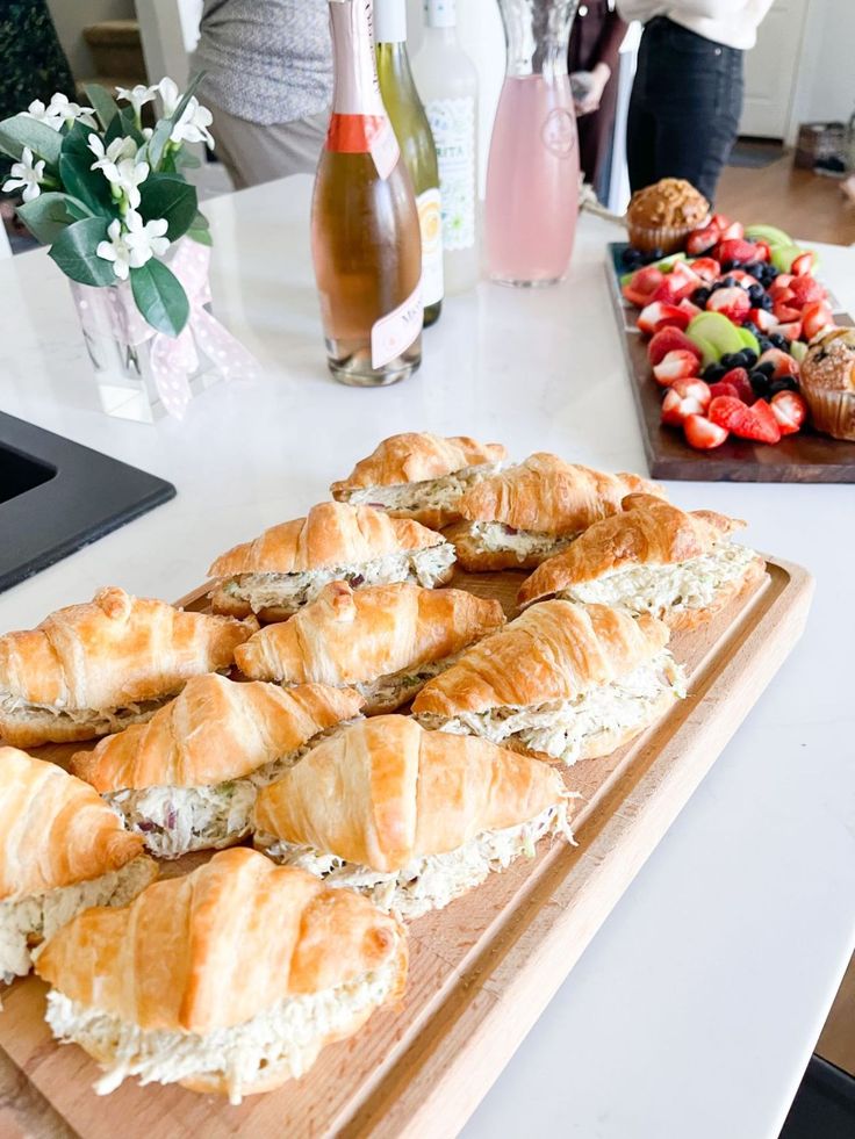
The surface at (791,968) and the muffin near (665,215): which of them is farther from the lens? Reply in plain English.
Given the surface at (791,968) and the muffin near (665,215), the farther one from the lens is the muffin near (665,215).

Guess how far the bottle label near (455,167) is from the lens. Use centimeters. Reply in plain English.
The camera is separated from the bottle label near (455,167) by 101.9cm.

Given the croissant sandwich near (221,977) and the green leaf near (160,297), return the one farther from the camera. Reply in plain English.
Of the croissant sandwich near (221,977) and the green leaf near (160,297), the one farther from the camera is the green leaf.

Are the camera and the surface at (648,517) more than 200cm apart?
Nope.

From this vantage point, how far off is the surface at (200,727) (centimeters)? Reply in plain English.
The scene depth at the surface at (200,727) is 59.7cm.

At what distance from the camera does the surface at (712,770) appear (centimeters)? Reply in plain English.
The depth of the surface at (712,770) is 65.5cm.

